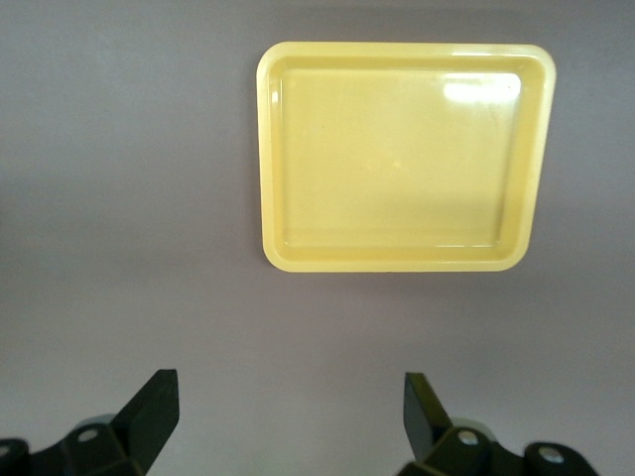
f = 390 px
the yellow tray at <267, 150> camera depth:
44.2 centimetres
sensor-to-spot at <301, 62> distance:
43.5 centimetres
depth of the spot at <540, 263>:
51.9 centimetres
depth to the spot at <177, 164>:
47.1 centimetres
